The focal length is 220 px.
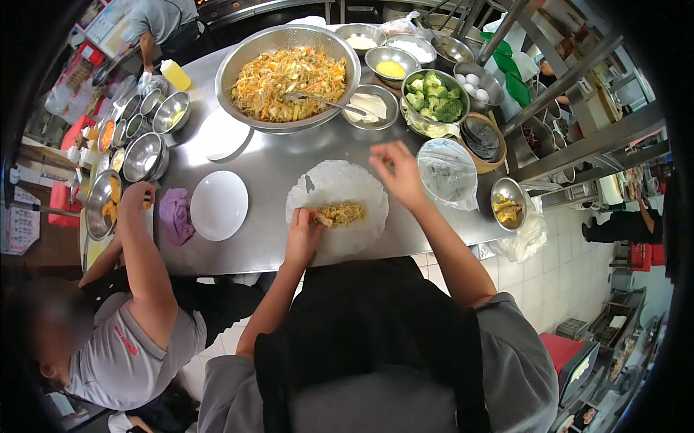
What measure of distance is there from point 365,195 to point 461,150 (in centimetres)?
27.8

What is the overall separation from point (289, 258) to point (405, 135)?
0.475 meters

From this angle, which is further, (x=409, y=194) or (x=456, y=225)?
(x=456, y=225)

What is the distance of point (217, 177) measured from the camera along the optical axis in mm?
525

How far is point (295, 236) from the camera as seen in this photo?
0.461 metres

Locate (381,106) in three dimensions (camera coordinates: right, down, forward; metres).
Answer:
(0.103, -0.301, 0.501)

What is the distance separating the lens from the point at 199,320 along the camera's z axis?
1.882ft

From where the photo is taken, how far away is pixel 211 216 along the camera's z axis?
1.700 feet

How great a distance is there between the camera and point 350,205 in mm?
521

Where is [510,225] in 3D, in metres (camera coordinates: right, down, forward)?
(0.511, -0.001, 0.524)

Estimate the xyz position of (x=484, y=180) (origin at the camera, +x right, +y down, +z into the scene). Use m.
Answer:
(0.429, -0.133, 0.551)

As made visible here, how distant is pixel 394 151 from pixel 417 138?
298 mm

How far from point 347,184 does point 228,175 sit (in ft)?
1.035

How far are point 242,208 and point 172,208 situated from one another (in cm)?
24.6

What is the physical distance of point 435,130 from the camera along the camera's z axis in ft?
1.557

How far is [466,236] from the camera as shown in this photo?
54.2 centimetres

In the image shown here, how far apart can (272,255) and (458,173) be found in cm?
52.1

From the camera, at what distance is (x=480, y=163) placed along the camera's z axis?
491 mm

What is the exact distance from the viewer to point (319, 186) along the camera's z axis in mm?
545
